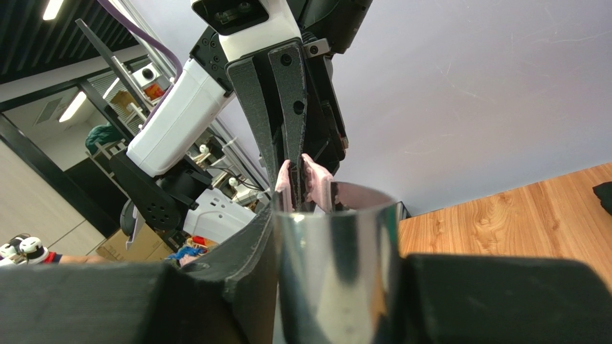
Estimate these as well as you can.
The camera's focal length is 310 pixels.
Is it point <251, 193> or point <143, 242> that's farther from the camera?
Point <143, 242>.
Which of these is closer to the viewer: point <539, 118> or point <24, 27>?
Point <539, 118>.
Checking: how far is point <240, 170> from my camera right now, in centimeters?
About 81.1 cm.
